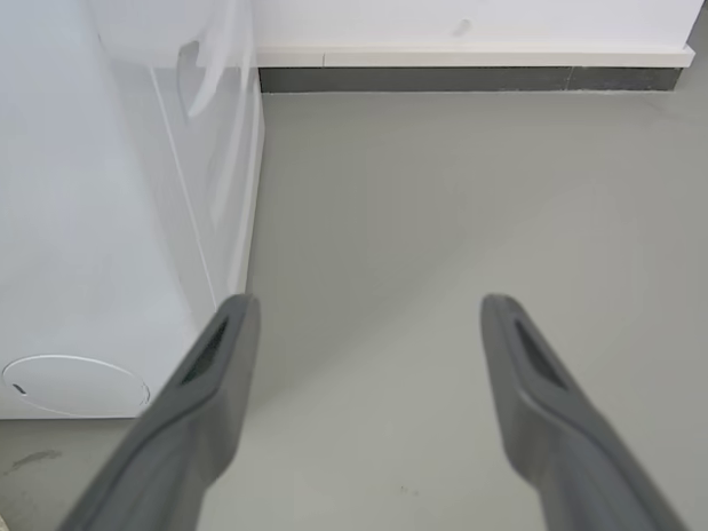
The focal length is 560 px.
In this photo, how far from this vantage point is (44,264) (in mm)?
351

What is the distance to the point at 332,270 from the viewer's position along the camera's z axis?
2.213 ft

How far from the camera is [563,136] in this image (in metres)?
0.849

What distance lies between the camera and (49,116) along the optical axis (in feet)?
0.891

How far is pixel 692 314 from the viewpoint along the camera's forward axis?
631 mm

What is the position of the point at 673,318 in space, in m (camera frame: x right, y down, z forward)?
(0.357, 0.059, 0.627)

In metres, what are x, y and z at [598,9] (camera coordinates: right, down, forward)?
(0.359, -0.377, 0.831)

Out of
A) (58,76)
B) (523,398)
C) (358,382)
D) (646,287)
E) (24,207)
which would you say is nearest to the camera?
(523,398)

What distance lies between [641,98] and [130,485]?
1.024 meters

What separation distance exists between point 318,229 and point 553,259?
11.47 inches

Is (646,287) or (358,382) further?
(646,287)

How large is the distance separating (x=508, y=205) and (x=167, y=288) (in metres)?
0.505

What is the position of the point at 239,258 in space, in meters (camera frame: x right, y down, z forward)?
(-0.125, -0.009, 0.616)

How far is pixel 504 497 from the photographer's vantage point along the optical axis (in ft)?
1.630

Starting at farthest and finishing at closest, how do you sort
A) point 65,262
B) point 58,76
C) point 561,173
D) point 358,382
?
1. point 561,173
2. point 358,382
3. point 65,262
4. point 58,76

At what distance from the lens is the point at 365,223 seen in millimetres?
728

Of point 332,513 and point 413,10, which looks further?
point 413,10

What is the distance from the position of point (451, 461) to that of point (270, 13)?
2.194 ft

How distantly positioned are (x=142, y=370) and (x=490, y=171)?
1.781 ft

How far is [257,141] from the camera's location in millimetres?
775

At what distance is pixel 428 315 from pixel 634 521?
1.864 feet

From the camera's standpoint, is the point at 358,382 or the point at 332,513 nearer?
the point at 332,513

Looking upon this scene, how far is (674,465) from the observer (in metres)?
0.514
